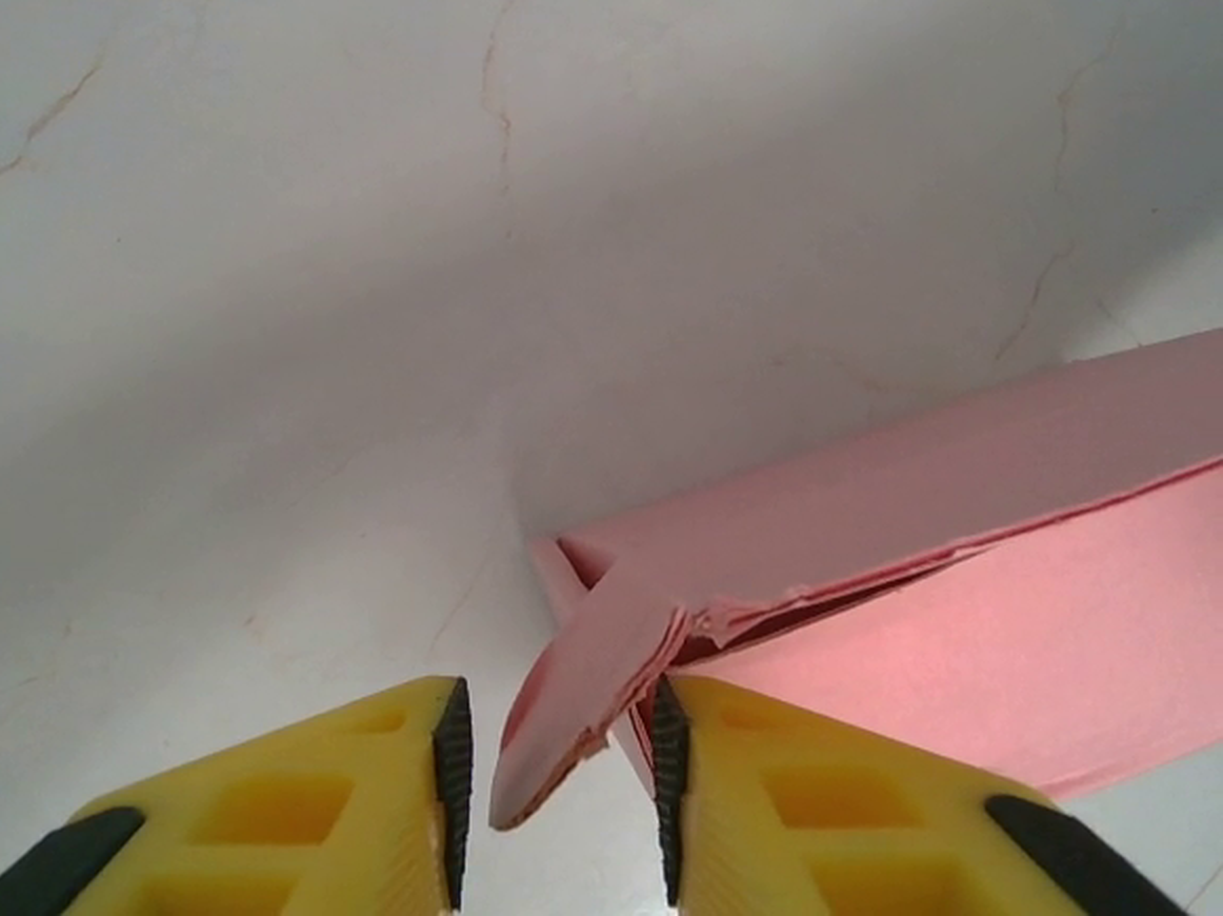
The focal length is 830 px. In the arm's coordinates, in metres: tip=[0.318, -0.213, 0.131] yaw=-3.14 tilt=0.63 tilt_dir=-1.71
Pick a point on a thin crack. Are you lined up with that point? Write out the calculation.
Thin crack: pixel (66, 100)
Where the gripper would land if lowered vertically: (518, 628)
Offset right in the image ~ -0.117 m
Offset up in the image ~ 0.135 m
Image right, in the arm's axes = (cos(yaw), sin(yaw)) = (cos(-3.14), sin(-3.14)) = (-1.000, -0.002)
Image up, in the arm's axes = (-sin(yaw), cos(yaw)) = (0.002, -1.000)
Move = offset right * image right + offset up * image up = -0.117 * (-1.000, -0.002) + 0.135 * (0.002, -1.000) = (0.117, -0.135) m
Goal = tip + move = (0.318, -0.213) + (0.117, -0.135) = (0.435, -0.348) m
Length of the move = sqrt(0.117**2 + (-0.135)**2) = 0.179 m
Lined up (within 0.02 m)? 0.179 >= 0.02, so no
